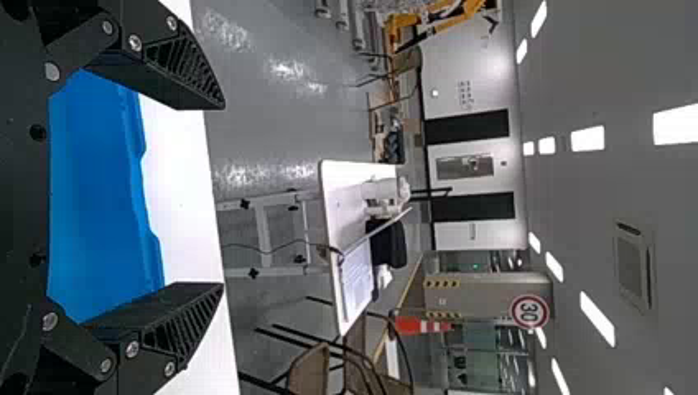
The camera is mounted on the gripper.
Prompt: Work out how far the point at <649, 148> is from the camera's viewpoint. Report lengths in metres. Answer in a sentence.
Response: Its depth is about 3.16 m.

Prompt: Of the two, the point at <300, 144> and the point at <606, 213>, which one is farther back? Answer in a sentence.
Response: It would be the point at <606, 213>.

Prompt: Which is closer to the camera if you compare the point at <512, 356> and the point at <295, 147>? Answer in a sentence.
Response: That would be the point at <295, 147>.

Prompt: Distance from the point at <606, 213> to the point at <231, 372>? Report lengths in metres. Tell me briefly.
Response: ~4.87 m

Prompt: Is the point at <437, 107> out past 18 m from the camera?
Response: no

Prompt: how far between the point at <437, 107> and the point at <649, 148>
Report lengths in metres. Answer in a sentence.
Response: It comes to 6.19 m.

